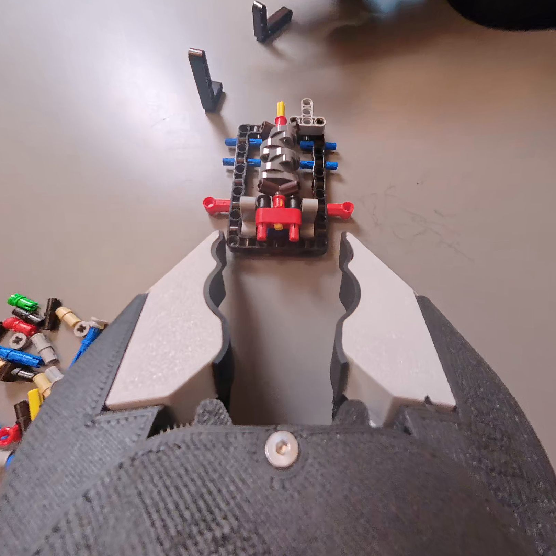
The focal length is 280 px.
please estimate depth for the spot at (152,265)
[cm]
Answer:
15.8 cm
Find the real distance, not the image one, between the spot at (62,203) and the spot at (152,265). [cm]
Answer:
7.0 cm
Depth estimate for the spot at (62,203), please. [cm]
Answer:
16.7 cm
